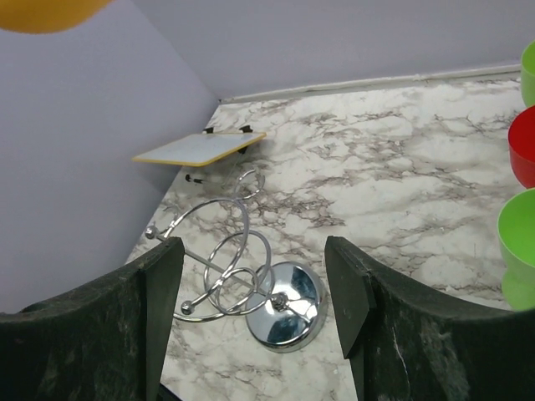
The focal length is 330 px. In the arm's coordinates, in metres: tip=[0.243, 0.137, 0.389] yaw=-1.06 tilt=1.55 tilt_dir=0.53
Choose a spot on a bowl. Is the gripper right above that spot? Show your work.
Bowl: pixel (522, 127)
Going straight down, the gripper lands at: (410, 375)
Offset right in the image: about 0.197 m
Offset up in the image: about 0.191 m
Image right, in the arm's axes = (cos(yaw), sin(yaw)) = (cos(-1.06), sin(-1.06)) = (0.489, -0.872)
Image up, in the arm's axes = (-sin(yaw), cos(yaw)) = (0.872, 0.489)
Move = offset right * image right + offset up * image up = 0.197 * (0.489, -0.872) + 0.191 * (0.872, 0.489) = (0.263, -0.078) m
New position = tip + move = (0.243, 0.137) + (0.263, -0.078) = (0.506, 0.059) m
Distance to move = sqrt(0.263^2 + (-0.078)^2) = 0.274 m
Lined up (within 0.02 m)? 0.274 >= 0.02, so no
